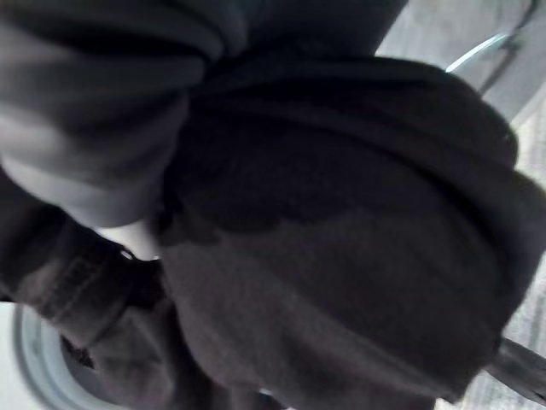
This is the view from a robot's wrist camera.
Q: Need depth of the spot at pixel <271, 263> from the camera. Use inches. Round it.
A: 3 in
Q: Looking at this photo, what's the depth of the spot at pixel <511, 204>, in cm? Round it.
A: 8 cm
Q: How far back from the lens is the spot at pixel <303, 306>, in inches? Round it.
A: 3 in
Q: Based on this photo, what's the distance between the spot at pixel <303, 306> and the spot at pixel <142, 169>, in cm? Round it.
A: 5 cm
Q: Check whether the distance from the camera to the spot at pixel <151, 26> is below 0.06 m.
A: yes
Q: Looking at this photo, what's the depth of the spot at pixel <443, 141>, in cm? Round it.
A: 8 cm
